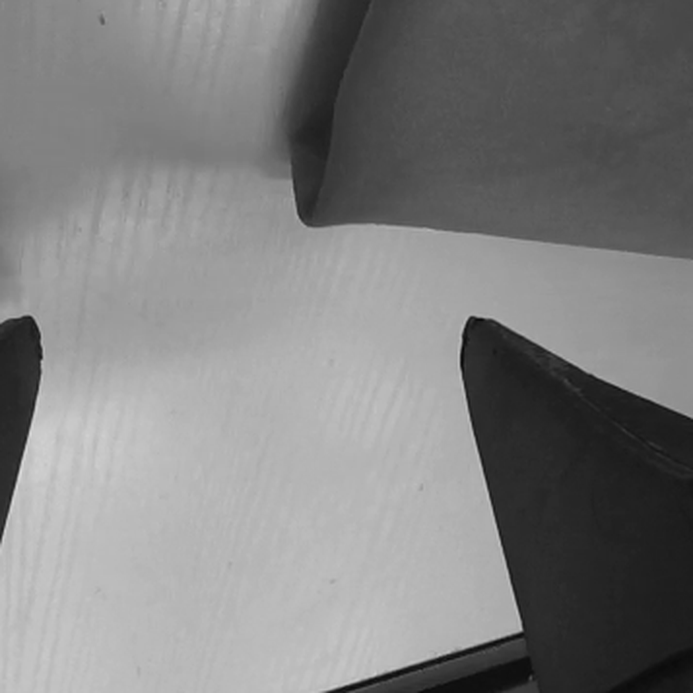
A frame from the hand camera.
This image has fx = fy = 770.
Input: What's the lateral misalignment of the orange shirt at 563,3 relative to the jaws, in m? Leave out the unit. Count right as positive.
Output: +0.072
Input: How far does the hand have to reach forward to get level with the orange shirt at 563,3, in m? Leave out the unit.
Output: 0.069
